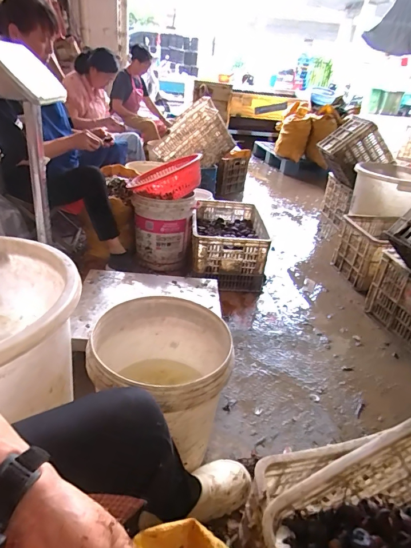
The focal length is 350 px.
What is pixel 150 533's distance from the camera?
437mm

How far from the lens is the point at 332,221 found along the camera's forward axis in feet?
8.80

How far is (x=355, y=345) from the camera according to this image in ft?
4.75

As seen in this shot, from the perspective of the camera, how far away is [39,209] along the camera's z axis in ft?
3.56

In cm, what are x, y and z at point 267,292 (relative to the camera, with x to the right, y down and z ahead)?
(30.0, 9.1, 171.6)

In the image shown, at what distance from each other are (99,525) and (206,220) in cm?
179.6

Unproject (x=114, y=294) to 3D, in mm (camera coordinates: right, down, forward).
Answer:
(-347, 79, 1334)

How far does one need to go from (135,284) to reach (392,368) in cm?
105.3

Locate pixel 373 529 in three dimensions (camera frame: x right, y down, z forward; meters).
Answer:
(0.230, 0.351, 0.482)

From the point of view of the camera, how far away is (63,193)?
1663 mm

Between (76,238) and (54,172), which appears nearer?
(54,172)

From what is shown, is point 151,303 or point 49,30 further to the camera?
point 49,30

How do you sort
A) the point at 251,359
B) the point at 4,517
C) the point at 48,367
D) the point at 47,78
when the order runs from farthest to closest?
the point at 251,359
the point at 47,78
the point at 48,367
the point at 4,517

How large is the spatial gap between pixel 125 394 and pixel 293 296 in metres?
1.31

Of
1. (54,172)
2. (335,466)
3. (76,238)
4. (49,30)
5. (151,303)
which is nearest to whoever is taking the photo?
(335,466)

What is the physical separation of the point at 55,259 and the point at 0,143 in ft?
3.44

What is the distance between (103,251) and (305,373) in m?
1.12

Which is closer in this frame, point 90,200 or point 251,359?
point 251,359

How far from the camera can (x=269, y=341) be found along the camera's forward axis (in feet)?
4.54

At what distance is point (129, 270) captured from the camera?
1.46m

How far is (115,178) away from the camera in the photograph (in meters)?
1.74

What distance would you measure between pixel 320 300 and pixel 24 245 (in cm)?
137.5

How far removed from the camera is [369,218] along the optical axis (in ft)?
6.60
